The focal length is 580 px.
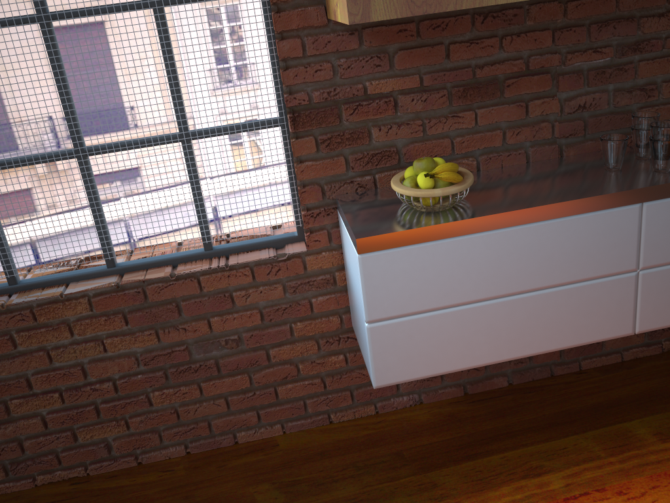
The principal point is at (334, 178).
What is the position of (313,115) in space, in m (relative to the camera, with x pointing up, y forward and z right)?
(0.19, 1.73, -0.07)

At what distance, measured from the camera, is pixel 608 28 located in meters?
1.78

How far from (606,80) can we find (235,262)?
1.32 meters

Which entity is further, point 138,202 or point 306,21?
point 138,202

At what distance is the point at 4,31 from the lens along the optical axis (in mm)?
4578

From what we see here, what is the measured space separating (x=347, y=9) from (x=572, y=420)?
1575mm

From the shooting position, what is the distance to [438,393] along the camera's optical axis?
2114 mm

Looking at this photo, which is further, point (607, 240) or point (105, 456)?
point (105, 456)

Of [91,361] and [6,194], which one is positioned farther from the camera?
[6,194]

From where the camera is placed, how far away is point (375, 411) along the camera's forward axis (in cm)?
209

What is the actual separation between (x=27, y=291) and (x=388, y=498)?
1.29 m

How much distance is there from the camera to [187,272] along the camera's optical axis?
1.82m

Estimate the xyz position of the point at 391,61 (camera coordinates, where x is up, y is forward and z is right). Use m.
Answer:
(0.35, 1.72, 0.17)

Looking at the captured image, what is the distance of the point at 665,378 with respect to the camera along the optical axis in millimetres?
2093

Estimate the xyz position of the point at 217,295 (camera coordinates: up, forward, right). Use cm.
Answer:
(-38, 186, -38)

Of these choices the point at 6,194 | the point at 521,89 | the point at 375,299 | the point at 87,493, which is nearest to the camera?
the point at 375,299

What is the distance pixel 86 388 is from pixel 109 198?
3.56m

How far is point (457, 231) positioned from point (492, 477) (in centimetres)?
84

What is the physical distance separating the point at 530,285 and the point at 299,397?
92cm

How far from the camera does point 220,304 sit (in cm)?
186

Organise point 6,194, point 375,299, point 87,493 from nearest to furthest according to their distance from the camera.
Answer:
point 375,299 < point 87,493 < point 6,194

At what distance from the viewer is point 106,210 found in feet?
17.1

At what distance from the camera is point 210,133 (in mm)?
1746
